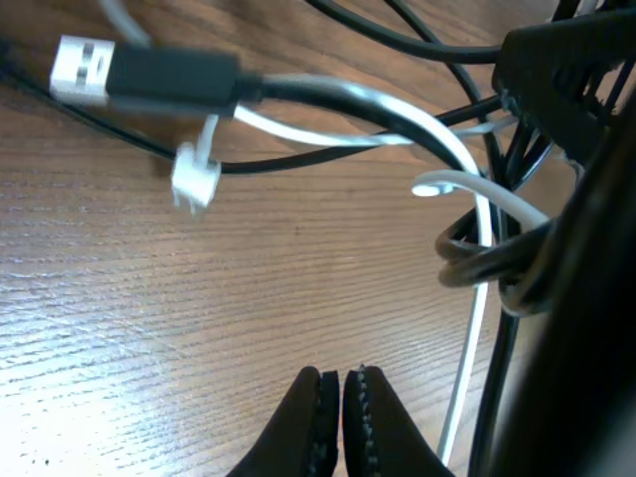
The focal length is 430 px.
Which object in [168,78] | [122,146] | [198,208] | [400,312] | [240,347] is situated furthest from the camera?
[400,312]

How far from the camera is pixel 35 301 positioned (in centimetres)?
14.6

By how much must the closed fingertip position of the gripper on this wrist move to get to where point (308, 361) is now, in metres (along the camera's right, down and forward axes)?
(-0.010, 0.030, 0.129)

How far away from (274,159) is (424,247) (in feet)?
0.407

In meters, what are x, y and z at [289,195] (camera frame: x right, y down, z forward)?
(-0.013, -0.020, 0.202)

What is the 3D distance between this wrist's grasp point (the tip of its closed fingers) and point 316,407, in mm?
22

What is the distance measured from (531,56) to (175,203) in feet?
0.428

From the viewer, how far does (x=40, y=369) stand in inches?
5.88

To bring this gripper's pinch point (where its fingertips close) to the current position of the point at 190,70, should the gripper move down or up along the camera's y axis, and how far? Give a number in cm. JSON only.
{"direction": "up", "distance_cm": 7.8}

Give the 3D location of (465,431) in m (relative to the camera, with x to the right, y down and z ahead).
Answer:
(0.119, 0.156, 0.339)

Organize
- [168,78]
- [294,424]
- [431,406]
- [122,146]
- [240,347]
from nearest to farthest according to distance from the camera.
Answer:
[294,424], [168,78], [122,146], [240,347], [431,406]

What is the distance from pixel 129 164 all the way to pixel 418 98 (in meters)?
0.165

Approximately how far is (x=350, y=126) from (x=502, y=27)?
0.535 feet

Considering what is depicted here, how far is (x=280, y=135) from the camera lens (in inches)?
6.97

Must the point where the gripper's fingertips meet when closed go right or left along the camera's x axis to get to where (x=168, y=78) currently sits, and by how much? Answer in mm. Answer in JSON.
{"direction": "left", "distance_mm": 44}

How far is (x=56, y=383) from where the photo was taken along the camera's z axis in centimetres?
15.3

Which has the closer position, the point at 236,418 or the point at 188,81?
the point at 188,81

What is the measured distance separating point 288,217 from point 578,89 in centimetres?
13.2

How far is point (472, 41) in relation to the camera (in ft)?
0.898

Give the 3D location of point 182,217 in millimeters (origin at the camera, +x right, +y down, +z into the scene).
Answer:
(-53, -8, 172)

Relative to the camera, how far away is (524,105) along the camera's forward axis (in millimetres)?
108

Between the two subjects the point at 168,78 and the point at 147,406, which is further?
the point at 147,406

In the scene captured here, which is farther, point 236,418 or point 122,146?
point 236,418

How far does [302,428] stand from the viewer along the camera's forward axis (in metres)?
0.067

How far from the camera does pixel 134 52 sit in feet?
0.375

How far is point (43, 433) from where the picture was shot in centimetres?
15.3

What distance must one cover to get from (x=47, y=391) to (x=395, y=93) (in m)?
0.207
